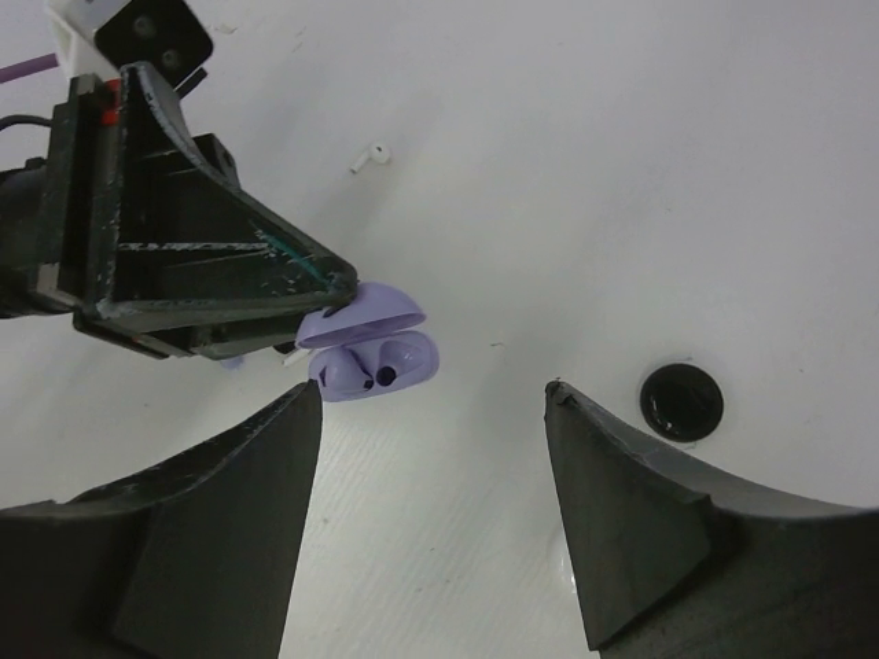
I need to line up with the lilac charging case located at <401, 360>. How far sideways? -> left: 12mm
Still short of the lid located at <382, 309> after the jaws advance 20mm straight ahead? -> yes
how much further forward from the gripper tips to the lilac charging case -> around 34mm
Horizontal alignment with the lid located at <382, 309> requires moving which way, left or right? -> left
